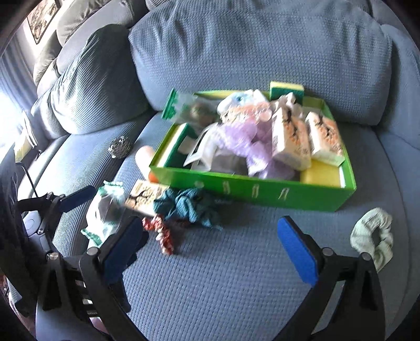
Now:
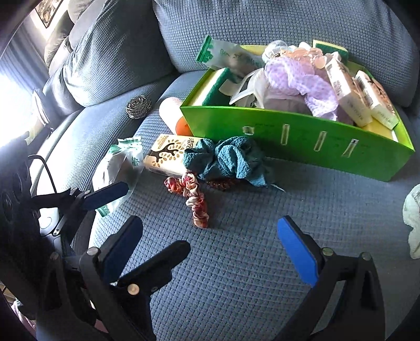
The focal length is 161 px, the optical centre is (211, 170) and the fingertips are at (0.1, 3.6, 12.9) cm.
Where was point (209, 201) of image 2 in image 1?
[174, 235]
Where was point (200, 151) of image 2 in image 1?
[164, 201]
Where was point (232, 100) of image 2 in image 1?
[186, 162]
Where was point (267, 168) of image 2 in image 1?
[213, 213]
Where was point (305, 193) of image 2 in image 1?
[246, 230]
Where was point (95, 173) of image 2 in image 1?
[88, 211]
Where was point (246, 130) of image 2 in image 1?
[198, 184]
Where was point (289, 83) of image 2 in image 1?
[229, 147]
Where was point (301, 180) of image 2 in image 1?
[244, 218]
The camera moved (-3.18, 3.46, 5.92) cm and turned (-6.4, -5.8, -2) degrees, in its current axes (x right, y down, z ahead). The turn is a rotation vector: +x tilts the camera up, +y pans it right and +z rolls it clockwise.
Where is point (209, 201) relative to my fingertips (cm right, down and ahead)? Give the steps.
Match in image 1: (174, 235)
Lens distortion: too large to triangulate
Depth ≈ 17.1 cm
Right of the camera = (x − centre x) × depth ÷ focal length = (209 − 211) × 17.1 ÷ 161 = -0.2 cm
Down from the camera = (y − centre y) × depth ÷ focal length = (201 − 170) × 17.1 ÷ 161 = 3.3 cm
Offset = (right, down, depth) − fingertips = (-0.2, 3.3, 17.1) − (0.1, 3.6, 12.9) = (-0.3, -0.3, 4.2) cm
Between the fingers? no
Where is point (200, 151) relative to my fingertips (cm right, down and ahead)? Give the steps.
Match in image 1: (164, 201)
Lens distortion: small
Corrected for the turn = (164, 201) rotated by (6.4, 5.8, 2) degrees = (181, 181)
Disparity in y = 181 − 151 = 30 px
Pixels from centre = 181 − 170 = 11 px
Depth = (focal length × move down − pixels from centre × move ahead) ÷ disparity = (161 × 3.46 − 11 × 5.92) ÷ 30 = (557.06 − 65.12) ÷ 30 = 491.94 ÷ 30 = 16.4 cm
Right of the camera = (x − centre x) × depth ÷ focal length = (200 − 211) × 16.4 ÷ 161 = -1.1 cm
Down from the camera = (y − centre y) × depth ÷ focal length = (151 − 170) × 16.4 ÷ 161 = -1.9 cm
Offset = (right, down, depth) − fingertips = (-1.1, -1.9, 16.4) − (0.1, 3.6, 12.9) = (-1.2, -5.5, 3.5) cm
Between the fingers? no
